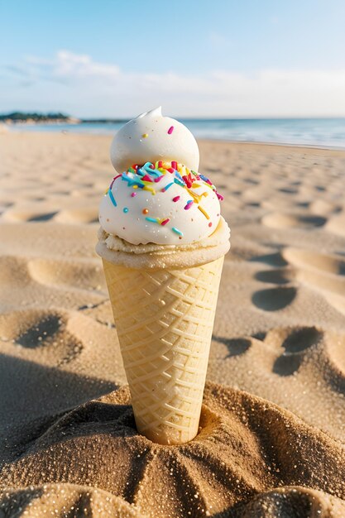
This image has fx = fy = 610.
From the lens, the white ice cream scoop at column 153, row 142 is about 349 mm away.
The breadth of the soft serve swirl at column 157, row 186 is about 74 mm.
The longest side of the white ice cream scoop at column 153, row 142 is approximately 48 mm.
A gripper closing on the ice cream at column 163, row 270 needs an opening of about 66 mm.
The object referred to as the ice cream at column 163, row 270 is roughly 191 mm long.
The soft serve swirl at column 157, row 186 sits 334 mm from the camera.
